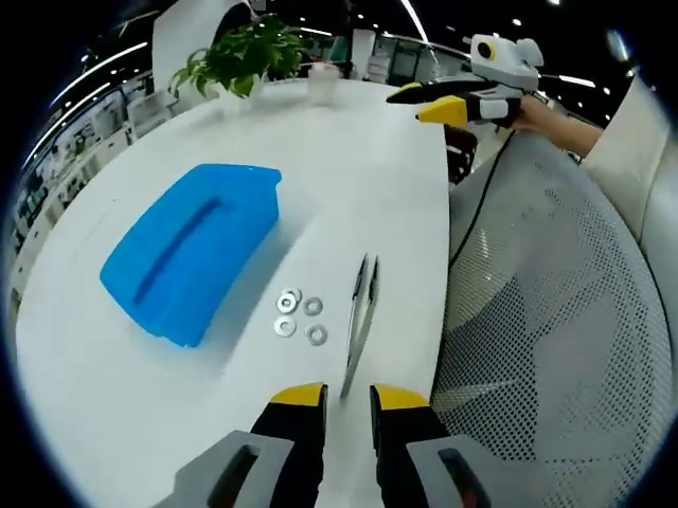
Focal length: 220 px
- Report the depth value at the blue plastic container at (x=196, y=249).
A. 18.4 cm
B. 36.3 cm
- A
- Report the depth value at the white bench at (x=350, y=158).
A. 15.3 cm
B. 21.9 cm
C. 31.2 cm
D. 44.5 cm
- C
- Report the depth value at the surface at (x=233, y=392).
A. 8.1 cm
B. 3.4 cm
C. 5.3 cm
D. 12.4 cm
- D
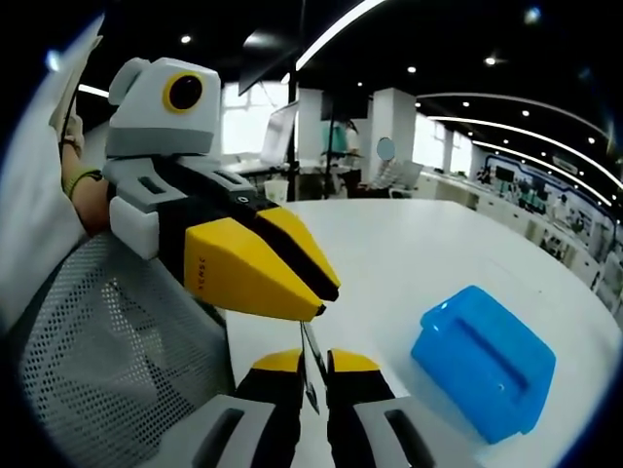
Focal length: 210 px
- Report the depth value at the surface at (x=366, y=253).
A. 12.4 cm
B. 37.6 cm
C. 65.5 cm
D. 21.6 cm
- B
- Report the depth value at the surface at (x=353, y=258).
A. 74.9 cm
B. 35.5 cm
- B
- Report the depth value at the surface at (x=437, y=266).
A. 34.0 cm
B. 86.9 cm
C. 54.3 cm
D. 138.8 cm
- A
